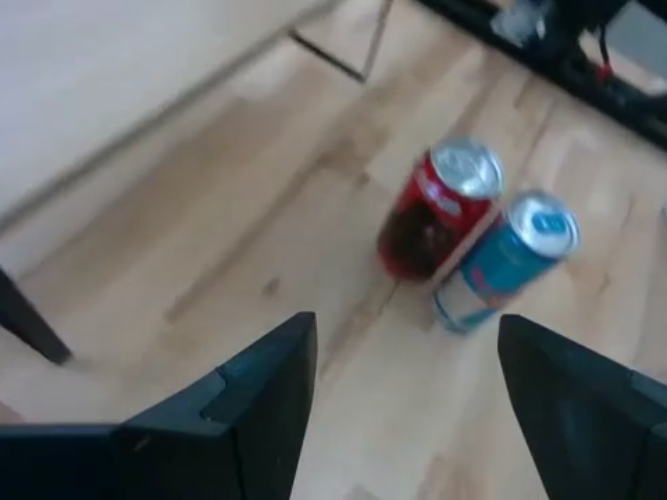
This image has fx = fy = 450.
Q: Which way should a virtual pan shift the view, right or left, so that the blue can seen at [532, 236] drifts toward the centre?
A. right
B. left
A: A.
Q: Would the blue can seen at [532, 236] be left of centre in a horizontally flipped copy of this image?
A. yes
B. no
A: A.
